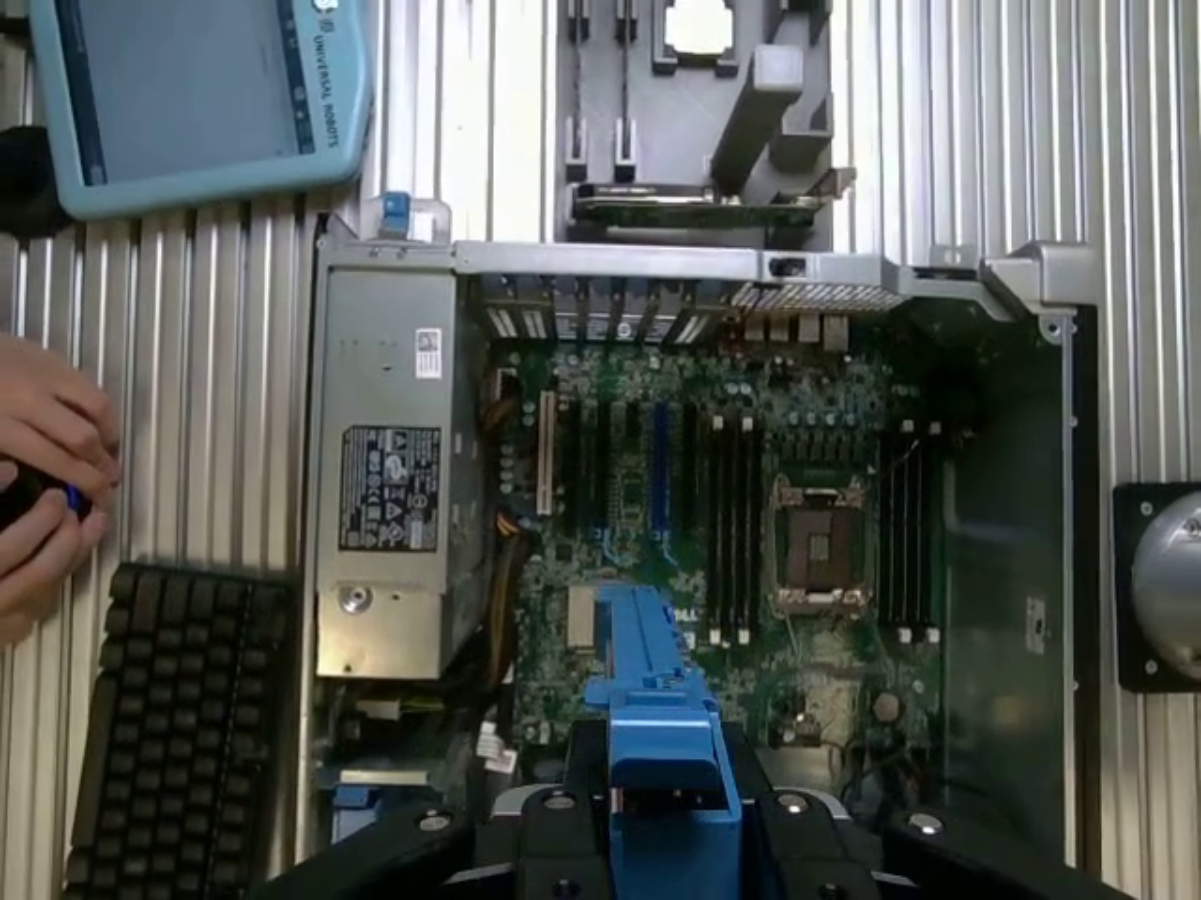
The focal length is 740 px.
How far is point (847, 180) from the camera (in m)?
0.44
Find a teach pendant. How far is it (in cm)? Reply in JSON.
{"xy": [186, 96], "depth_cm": 52.2}
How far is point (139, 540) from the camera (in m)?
0.54
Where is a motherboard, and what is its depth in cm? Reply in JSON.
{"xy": [751, 509], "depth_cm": 52.8}
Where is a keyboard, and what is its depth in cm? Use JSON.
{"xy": [179, 732], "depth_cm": 50.1}
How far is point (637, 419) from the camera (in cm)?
52.6
